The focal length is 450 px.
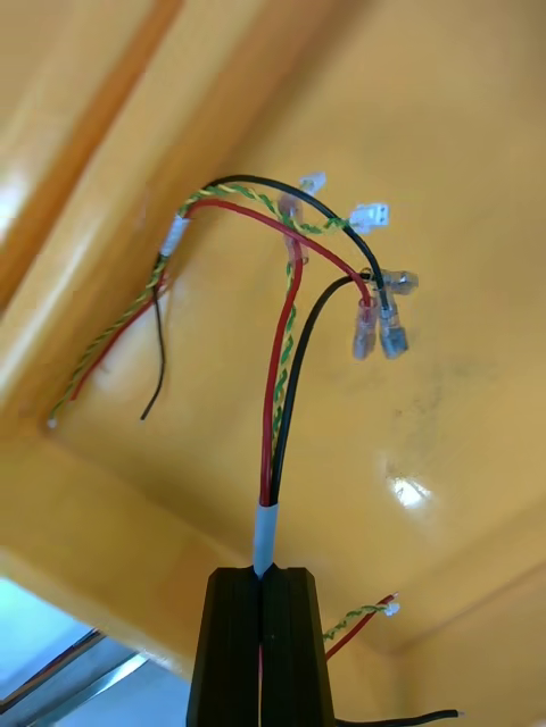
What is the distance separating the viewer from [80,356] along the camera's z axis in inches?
8.05

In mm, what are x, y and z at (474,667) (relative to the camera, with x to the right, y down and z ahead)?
(119, 172, 250)

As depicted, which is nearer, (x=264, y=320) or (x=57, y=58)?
(x=57, y=58)

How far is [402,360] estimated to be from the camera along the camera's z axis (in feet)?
0.68

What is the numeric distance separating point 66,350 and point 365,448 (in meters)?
0.15

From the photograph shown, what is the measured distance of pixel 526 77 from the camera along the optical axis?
15.8 centimetres

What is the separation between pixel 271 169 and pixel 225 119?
34 mm

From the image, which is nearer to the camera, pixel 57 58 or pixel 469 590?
pixel 57 58

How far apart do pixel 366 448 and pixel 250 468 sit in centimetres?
6.1

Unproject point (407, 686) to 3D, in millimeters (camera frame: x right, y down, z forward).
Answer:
(88, 197, 270)

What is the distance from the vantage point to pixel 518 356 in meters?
0.20

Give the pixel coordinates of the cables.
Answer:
(276, 410)

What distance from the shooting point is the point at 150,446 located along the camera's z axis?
0.24 meters

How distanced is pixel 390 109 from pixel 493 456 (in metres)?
0.17

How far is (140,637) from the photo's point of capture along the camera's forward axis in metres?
0.20

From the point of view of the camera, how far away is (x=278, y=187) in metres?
0.18

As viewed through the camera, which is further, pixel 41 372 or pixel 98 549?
pixel 98 549

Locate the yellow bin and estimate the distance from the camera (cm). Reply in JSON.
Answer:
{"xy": [456, 374], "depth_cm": 20.6}

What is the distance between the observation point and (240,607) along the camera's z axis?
90mm
